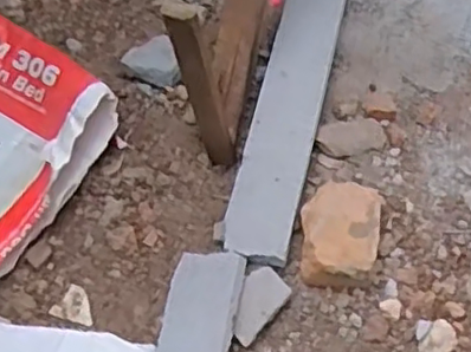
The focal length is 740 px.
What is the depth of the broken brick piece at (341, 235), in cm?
80.1
